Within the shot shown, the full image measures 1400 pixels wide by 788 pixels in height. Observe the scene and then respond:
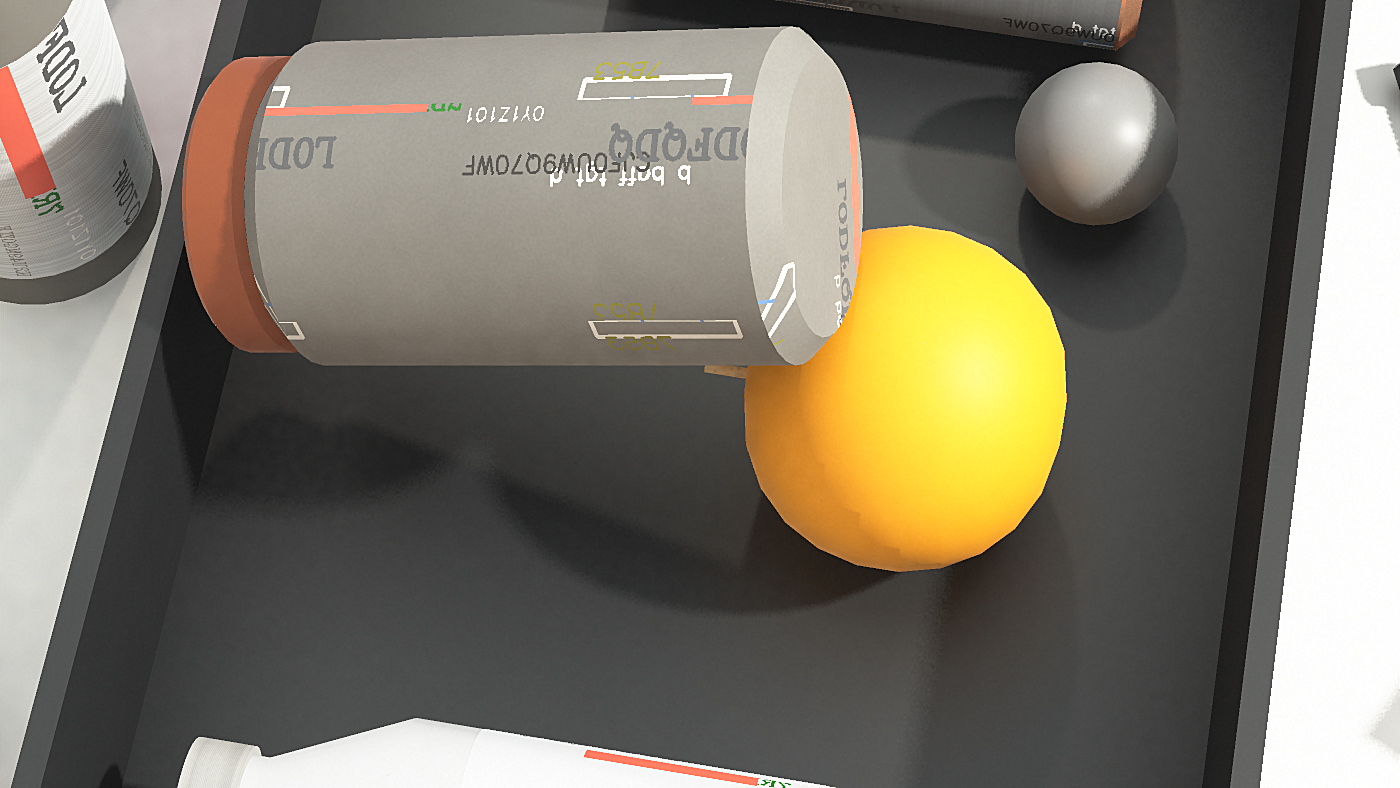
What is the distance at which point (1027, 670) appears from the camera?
82.3cm

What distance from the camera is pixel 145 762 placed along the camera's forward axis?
32.16 inches

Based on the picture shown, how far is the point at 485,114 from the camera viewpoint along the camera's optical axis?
74.1 cm

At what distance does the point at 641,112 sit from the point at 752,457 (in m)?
0.11

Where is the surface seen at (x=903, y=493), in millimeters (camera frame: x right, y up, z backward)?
(45, -22, -775)

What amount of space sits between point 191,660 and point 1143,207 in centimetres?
25.4

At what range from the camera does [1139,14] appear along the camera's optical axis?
859 mm

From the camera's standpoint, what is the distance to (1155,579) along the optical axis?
0.83 m

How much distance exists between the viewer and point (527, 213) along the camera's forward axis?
734 mm

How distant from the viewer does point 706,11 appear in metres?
0.90

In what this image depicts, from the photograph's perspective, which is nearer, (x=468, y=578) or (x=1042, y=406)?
(x=1042, y=406)

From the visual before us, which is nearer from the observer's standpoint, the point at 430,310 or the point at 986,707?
the point at 430,310

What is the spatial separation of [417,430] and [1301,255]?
21.7 cm

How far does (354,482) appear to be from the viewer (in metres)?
0.84

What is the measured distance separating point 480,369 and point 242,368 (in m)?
0.06

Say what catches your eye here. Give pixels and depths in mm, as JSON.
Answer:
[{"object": "ball", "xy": [1096, 143], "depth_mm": 837}]

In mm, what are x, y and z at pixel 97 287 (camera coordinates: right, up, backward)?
(-150, 26, -869)
